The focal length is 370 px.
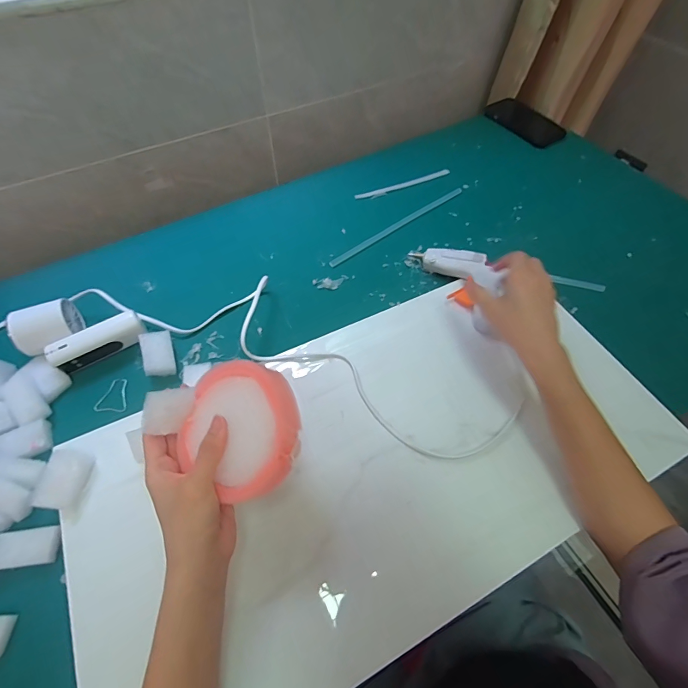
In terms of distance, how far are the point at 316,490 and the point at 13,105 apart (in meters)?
0.62

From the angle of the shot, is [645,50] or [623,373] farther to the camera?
[645,50]

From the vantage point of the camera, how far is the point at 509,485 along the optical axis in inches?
14.18

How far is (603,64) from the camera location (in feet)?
2.42

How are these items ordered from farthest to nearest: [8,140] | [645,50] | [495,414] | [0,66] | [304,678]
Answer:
[645,50] > [8,140] > [0,66] > [495,414] > [304,678]

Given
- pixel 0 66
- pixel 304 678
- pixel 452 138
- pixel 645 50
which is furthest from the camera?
pixel 645 50

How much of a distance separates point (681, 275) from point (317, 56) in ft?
2.08

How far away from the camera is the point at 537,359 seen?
0.33m

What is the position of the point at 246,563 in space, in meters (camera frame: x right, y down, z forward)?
(-0.086, 0.193, 0.324)

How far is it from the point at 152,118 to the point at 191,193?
137 millimetres

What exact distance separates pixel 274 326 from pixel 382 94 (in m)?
0.56

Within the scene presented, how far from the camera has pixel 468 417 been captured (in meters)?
0.40

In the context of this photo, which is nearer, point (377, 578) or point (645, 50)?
point (377, 578)

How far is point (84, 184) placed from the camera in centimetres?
58.1

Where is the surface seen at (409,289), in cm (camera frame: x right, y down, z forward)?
(8.8, -7.4, 49.7)

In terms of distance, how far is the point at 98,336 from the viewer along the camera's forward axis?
1.338 ft

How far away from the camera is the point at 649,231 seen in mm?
546

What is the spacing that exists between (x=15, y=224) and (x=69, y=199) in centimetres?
8.7

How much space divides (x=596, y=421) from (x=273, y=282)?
0.40 m

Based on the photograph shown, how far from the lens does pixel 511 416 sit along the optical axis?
39.1 centimetres

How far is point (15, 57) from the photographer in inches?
17.49

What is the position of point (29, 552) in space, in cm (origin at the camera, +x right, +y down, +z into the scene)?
(-27.2, 18.0, 31.8)
